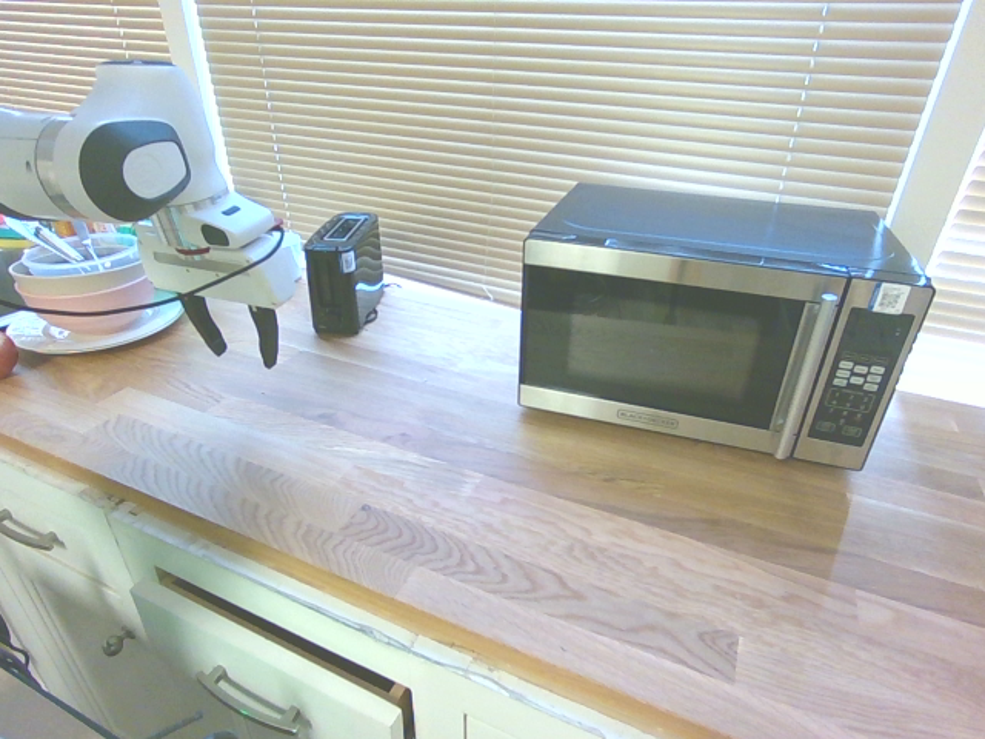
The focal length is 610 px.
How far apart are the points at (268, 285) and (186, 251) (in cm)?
9.9
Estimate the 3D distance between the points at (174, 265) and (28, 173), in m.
0.192
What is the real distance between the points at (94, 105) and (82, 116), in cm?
1.7
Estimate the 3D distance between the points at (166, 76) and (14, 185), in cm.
16.6
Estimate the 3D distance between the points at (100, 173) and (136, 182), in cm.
2.7
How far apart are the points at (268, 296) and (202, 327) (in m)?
0.154
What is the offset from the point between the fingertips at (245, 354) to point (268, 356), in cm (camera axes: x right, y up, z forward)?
4.2, -0.3, -3.2
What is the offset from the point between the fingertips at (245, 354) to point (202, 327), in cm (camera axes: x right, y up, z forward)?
-4.8, 3.5, -1.6
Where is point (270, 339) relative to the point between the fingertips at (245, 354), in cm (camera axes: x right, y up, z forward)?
4.6, 1.8, -4.1
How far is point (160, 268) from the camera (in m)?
0.725
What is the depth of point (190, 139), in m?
0.605
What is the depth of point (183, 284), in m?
0.724
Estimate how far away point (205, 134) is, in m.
0.622
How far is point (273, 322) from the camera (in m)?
0.739
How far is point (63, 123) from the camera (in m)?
0.522
